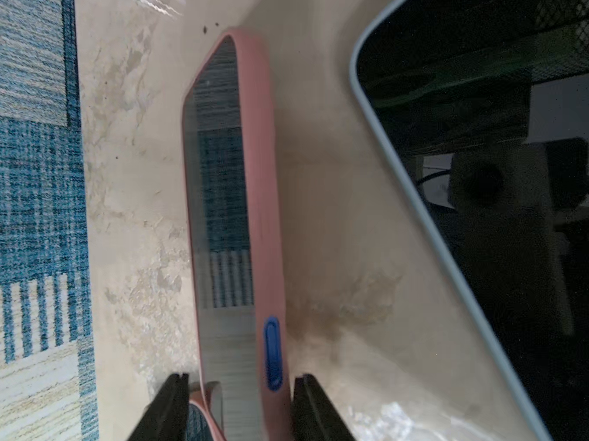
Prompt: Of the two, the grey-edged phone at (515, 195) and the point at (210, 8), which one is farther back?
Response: The point at (210, 8)

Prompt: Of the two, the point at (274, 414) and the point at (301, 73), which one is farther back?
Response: The point at (301, 73)

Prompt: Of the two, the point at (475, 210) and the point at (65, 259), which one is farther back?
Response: The point at (65, 259)

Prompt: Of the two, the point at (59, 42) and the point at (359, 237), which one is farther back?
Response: The point at (59, 42)

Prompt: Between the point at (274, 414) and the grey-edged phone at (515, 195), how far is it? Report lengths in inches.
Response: Roughly 3.3 in

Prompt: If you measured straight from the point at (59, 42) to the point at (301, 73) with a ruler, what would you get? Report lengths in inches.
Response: Roughly 12.1 in

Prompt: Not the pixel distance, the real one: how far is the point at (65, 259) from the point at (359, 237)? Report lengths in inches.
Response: Roughly 12.3 in

